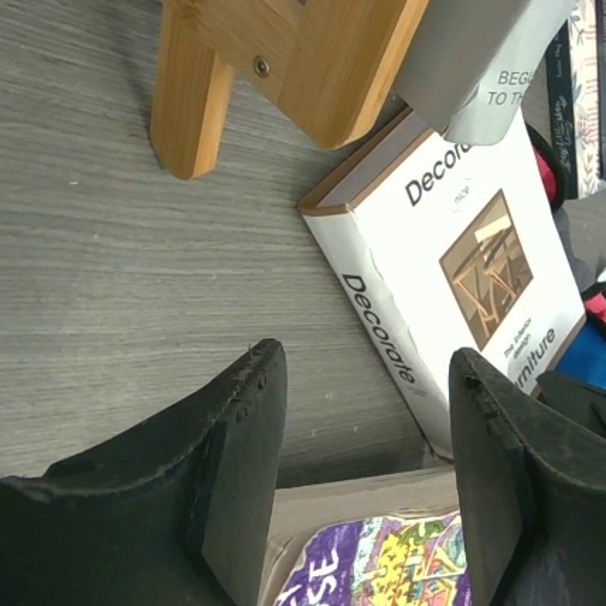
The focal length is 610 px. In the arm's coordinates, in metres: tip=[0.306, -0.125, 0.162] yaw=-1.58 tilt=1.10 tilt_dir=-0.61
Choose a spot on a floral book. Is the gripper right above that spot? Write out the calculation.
Floral book: pixel (381, 565)
Going straight down, the gripper lands at: (95, 311)
Offset right in the picture ~ 0.100 m
Offset up in the picture ~ -0.121 m
Picture right, in the arm's axes = (cos(yaw), sin(yaw)) = (cos(-1.58), sin(-1.58)) = (-0.009, -1.000)
Picture up, in the arm's axes = (-sin(yaw), cos(yaw)) = (1.000, -0.009)
Move = offset right * picture right + offset up * picture up = 0.100 * (-0.009, -1.000) + (-0.121) * (1.000, -0.009) = (-0.122, -0.099) m
Target = tip + move = (0.306, -0.125) + (-0.122, -0.099) = (0.184, -0.224) m
Distance to move = sqrt((-0.122)**2 + (-0.099)**2) = 0.157 m
Lined up (within 0.02 m)? 0.157 >= 0.02, so no
